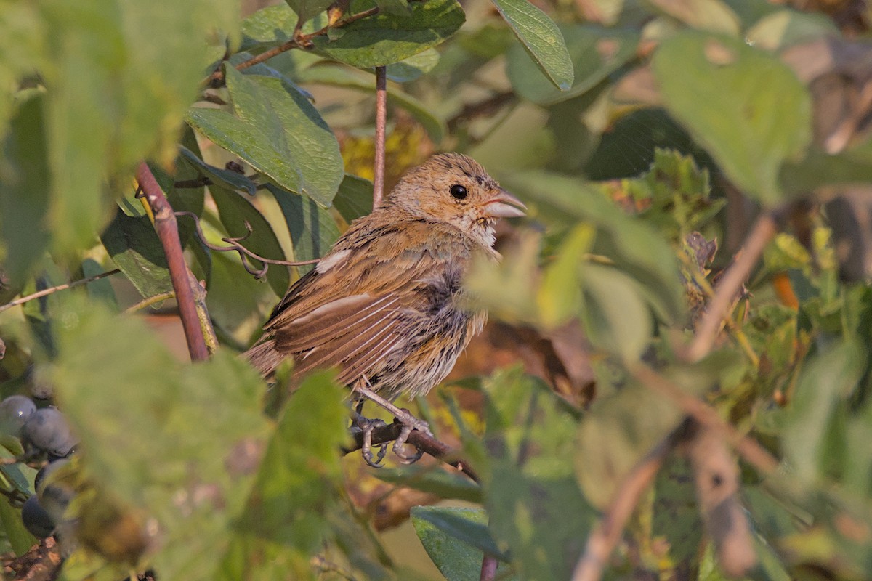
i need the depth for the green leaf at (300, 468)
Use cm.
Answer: about 39.7 cm
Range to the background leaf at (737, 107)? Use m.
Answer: about 0.375 m
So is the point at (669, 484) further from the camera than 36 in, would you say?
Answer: no
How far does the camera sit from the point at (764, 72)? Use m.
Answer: about 0.373 m
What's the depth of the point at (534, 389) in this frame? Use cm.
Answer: about 43.2 cm
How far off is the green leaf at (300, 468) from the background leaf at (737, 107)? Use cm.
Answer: about 15.0 cm
